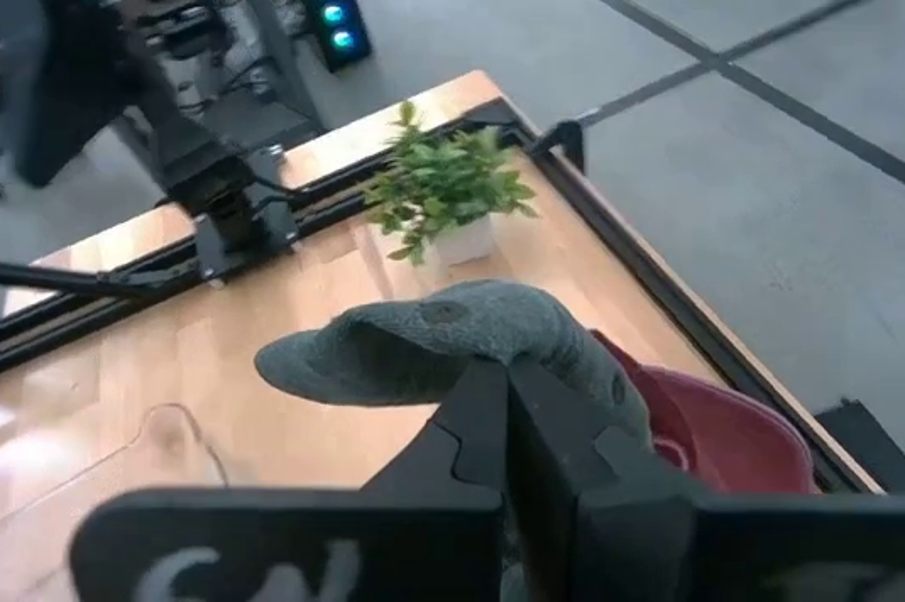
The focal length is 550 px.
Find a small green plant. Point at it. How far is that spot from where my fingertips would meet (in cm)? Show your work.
Where the fingertips would meet: at (498, 387), depth ≈ 10.9 cm
Small green plant: at (445, 185), depth ≈ 51.1 cm
Ahead = object depth - fingertip depth = 51.1 - 10.9 = 40.2 cm
Right of the fingertips ≈ -1.0 cm
Down from the fingertips ≈ -12.1 cm
Straight-line distance = √(ahead² + right² + down²) = √(40.2² + (-1.0)² + (-12.1)²) = 42.0 cm
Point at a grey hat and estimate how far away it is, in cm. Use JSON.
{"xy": [393, 349], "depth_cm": 11.9}
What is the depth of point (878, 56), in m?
1.89
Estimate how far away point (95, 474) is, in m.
0.54
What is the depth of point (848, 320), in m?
1.34
